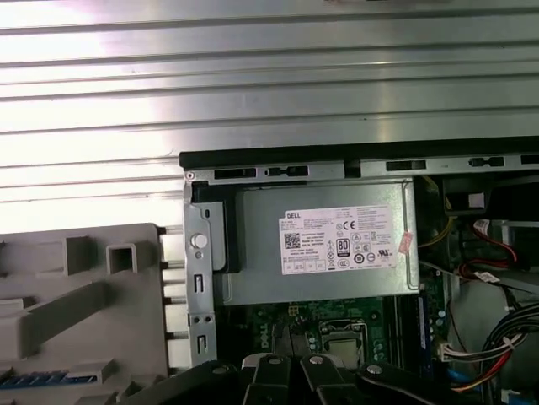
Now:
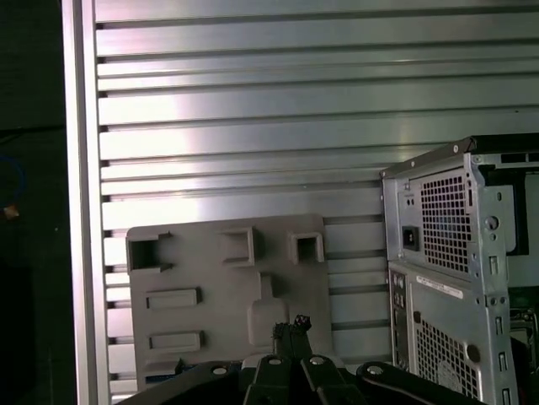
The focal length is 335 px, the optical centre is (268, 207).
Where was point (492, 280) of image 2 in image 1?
[196, 298]
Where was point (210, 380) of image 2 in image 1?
on the gripper
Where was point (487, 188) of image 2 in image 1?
[193, 205]
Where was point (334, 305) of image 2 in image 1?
[168, 315]
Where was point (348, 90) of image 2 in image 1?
[186, 100]
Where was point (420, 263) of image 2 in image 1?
hidden
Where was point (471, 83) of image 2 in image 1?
[312, 91]
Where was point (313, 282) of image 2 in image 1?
[146, 291]
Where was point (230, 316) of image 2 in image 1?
hidden
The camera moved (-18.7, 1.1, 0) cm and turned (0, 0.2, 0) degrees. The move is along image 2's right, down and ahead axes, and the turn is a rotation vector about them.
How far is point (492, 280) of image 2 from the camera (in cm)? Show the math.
In image 1: (196, 298)
Lens distortion: small
Corrected for the turn = (196, 298) rotated by (0, -0.2, 0) degrees = (195, 298)
Shift in x = 195 - 492 = -297 px
Pixels from centre = 195 - 268 = -73 px
Depth = (focal length * move right - pixels from centre * move ahead) / shift = (335 * (-18.7) - (-73) * 0) / (-297) = (-6264.5 - 0) / (-297) = -6264.5 / (-297) = 21.1 cm
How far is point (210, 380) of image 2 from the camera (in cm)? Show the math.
In image 1: it moves with the camera, so can't triangulate
Depth ~ 9.8 cm
